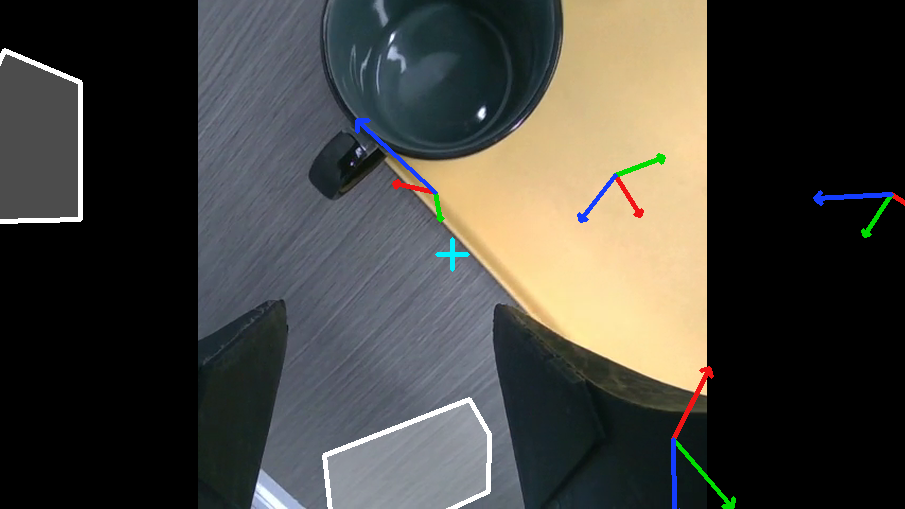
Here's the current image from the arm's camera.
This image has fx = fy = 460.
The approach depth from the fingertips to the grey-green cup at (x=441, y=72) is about 6 in.
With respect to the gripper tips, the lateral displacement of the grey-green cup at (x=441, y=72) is 1 in right.
